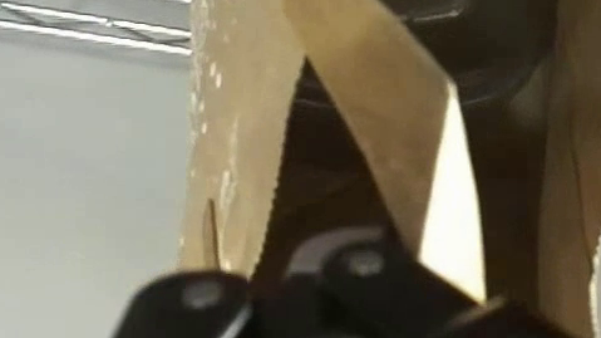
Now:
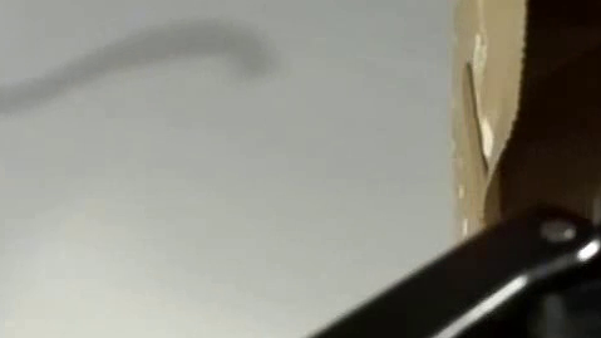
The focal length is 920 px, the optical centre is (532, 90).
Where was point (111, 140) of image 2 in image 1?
out of view
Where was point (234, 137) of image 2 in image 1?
out of view
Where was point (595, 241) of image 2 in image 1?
moved
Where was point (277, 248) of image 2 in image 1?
out of view
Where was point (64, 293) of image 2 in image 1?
out of view
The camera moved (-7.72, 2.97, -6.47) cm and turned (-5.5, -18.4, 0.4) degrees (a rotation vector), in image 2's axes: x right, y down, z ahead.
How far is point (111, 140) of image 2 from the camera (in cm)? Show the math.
In image 1: out of view, so can't triangulate
Depth ≈ 61.5 cm
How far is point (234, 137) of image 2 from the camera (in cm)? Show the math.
In image 1: out of view, so can't triangulate
Depth ≈ 64.3 cm
